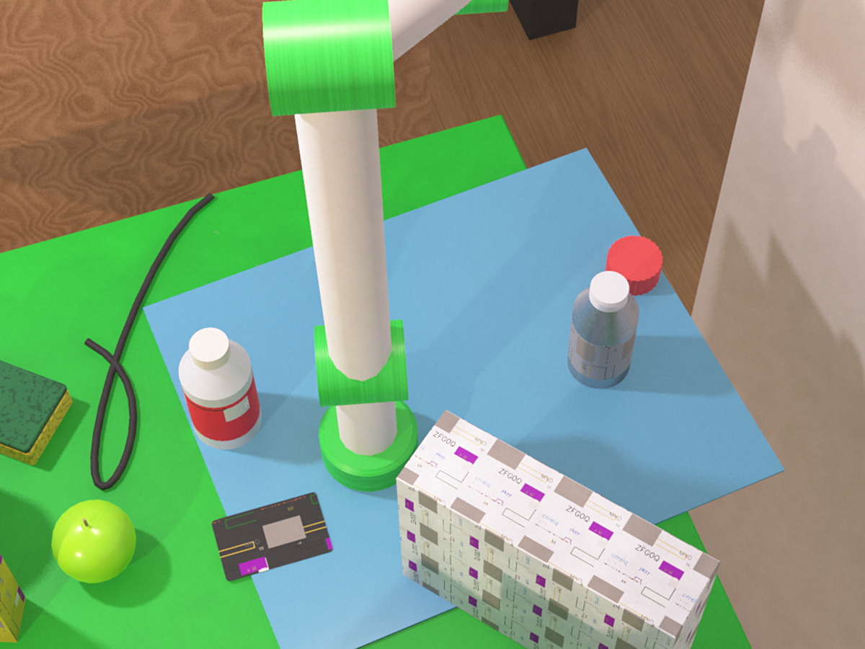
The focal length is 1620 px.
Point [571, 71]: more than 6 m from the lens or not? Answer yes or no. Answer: no
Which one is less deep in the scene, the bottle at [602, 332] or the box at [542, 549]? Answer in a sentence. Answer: The box is nearer the lens.
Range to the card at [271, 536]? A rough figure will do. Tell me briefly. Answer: Looks like 1.3 m.
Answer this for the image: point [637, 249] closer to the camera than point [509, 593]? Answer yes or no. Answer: no
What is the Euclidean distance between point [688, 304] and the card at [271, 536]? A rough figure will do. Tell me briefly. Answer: 1.3 m or so.
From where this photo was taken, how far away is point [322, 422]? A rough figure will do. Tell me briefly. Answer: Looks like 1.3 m.
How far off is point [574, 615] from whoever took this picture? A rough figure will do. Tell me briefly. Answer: Maybe 1.1 m.
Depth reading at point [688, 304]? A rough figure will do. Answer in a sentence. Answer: I'd say 2.5 m.
